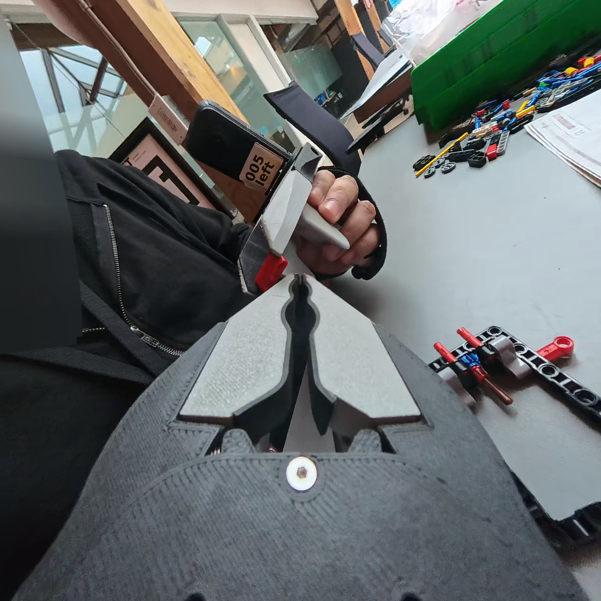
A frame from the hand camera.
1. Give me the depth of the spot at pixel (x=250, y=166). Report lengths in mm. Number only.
232
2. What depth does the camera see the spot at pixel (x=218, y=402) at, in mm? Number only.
67
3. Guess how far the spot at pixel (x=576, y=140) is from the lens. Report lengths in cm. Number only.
22.6
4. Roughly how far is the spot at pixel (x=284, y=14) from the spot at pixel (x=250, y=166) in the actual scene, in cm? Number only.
670.1
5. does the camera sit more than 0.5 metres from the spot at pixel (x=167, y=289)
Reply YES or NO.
NO
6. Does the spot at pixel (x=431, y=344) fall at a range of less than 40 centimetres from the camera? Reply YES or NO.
YES
